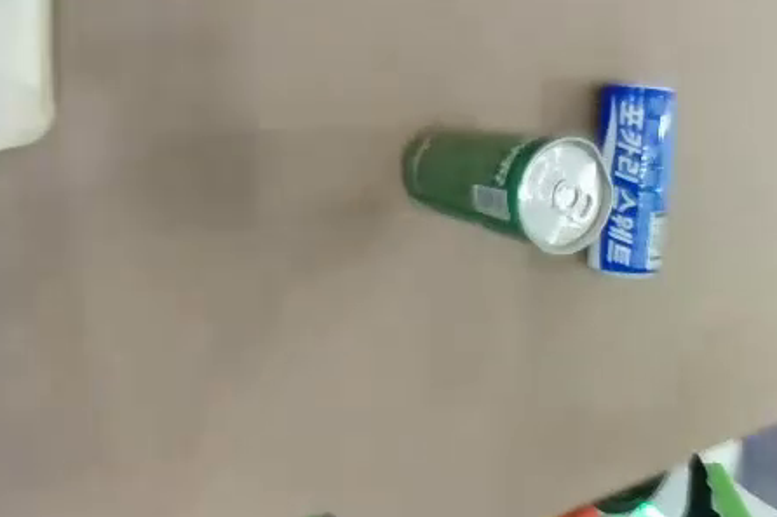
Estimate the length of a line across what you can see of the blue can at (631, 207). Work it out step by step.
True size ~ 13.0 cm
Edge pixels: (626, 276), (640, 85)
Size in pixels = sqrt((640 - 626)**2 + (276 - 85)**2) = 192 px
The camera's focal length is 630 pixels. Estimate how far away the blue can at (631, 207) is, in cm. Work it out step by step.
Distance = focal length * true size / size in pixels = 630 * 13.0 / 192 = 42.7 cm
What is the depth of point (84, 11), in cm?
24.5
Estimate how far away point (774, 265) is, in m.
0.574
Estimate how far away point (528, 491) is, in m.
0.492
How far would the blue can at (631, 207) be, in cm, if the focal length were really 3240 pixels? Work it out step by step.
Distance = focal length * true size / size in pixels = 3240 * 13.0 / 192 = 219.4 cm
